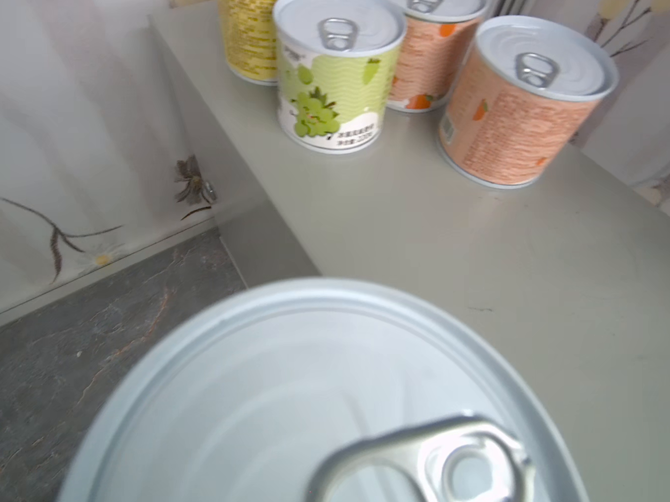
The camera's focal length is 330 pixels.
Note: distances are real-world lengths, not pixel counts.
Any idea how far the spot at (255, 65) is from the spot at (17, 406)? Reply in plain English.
The distance of the spot at (255, 65) from the spot at (17, 406) is about 51.2 centimeters.

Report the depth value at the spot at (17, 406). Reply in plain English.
The spot at (17, 406) is at a depth of 42.2 centimeters.

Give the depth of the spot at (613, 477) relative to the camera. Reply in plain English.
The z-distance from the camera to the spot at (613, 477) is 14.0 centimeters.

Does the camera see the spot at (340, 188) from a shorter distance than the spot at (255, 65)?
yep

